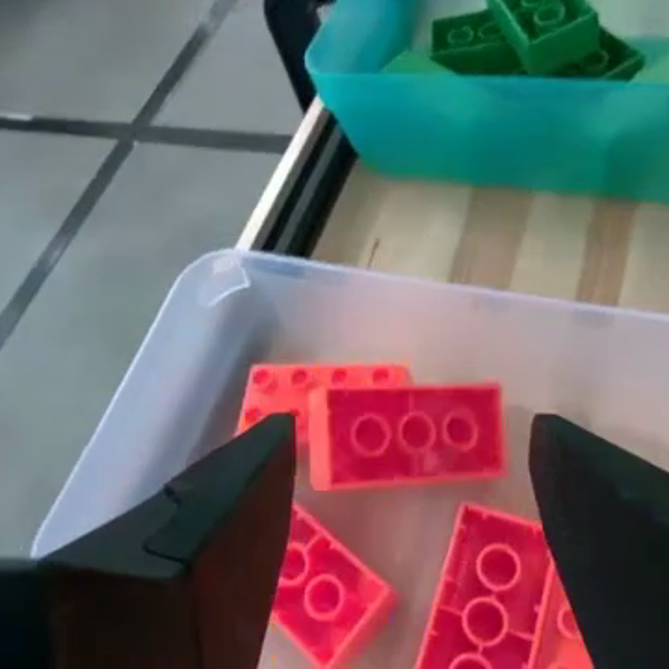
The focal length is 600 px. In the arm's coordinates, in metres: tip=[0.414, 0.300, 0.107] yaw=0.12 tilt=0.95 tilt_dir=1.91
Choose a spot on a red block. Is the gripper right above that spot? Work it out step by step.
Red block: at (485, 612)
Going straight down, the gripper lands at: (489, 559)
Error right in the image ≈ -0.003 m
Error up in the image ≈ -0.015 m
Image right, in the arm's axes = (cos(yaw), sin(yaw)) = (cos(0.12), sin(0.12)) = (0.993, 0.120)
Image up, in the arm's axes = (-sin(yaw), cos(yaw)) = (-0.120, 0.993)
Move = error right * image right + error up * image up = -0.003 * (0.993, 0.120) + (-0.015) * (-0.120, 0.993) = (-0.001, -0.015) m
Target = tip + move = (0.414, 0.300) + (-0.001, -0.015) = (0.413, 0.285) m
Length of the move = sqrt((-0.001)^2 + (-0.015)^2) = 0.015 m
Lined up (within 0.02 m)? 0.015 < 0.02, so yes
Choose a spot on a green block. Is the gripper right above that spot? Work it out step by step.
Green block: at (469, 47)
Going straight down, the gripper lands at: (489, 559)
Error right in the image ≈ 0.017 m (as if seen from straight overhead; perspective puts the point's pixel left of the landing spot)
Error up in the image ≈ 0.244 m
Image right, in the arm's axes = (cos(yaw), sin(yaw)) = (cos(0.12), sin(0.12)) = (0.993, 0.120)
Image up, in the arm's axes = (-sin(yaw), cos(yaw)) = (-0.120, 0.993)
Move = error right * image right + error up * image up = 0.017 * (0.993, 0.120) + 0.244 * (-0.120, 0.993) = (-0.012, 0.244) m
Target = tip + move = (0.414, 0.300) + (-0.012, 0.244) = (0.402, 0.544) m
Length of the move = sqrt((-0.012)^2 + 0.244^2) = 0.244 m
Lined up (within 0.02 m)? 0.244 >= 0.02, so no
